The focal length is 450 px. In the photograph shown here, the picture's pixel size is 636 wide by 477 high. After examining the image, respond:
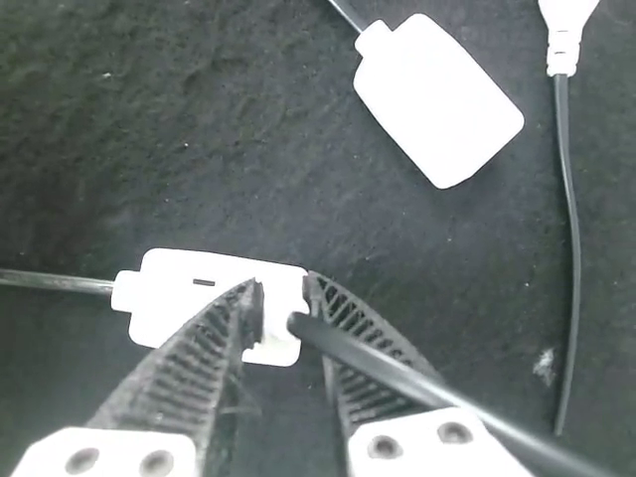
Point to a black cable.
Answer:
(417,384)

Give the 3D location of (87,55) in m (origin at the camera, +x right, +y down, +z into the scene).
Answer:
(-0.071, -0.056, 0.143)

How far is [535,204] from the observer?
161mm

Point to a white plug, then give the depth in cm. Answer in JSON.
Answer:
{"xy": [189, 293], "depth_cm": 13.9}

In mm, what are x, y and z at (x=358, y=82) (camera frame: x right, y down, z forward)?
(15, -50, 151)

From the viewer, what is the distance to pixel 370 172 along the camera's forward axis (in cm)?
15.4

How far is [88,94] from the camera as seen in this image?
0.471ft

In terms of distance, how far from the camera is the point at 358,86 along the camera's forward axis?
152 millimetres

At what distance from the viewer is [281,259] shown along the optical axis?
0.15 m

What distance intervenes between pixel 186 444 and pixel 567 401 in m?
0.14

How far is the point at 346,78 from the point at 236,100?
3.8cm

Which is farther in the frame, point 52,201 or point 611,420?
point 611,420

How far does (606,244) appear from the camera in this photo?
0.538 feet

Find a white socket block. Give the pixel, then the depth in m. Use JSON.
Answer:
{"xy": [438, 98], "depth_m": 0.139}

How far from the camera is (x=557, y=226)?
0.531 feet

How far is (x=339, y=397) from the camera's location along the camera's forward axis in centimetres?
8.9

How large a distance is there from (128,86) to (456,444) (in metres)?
0.14
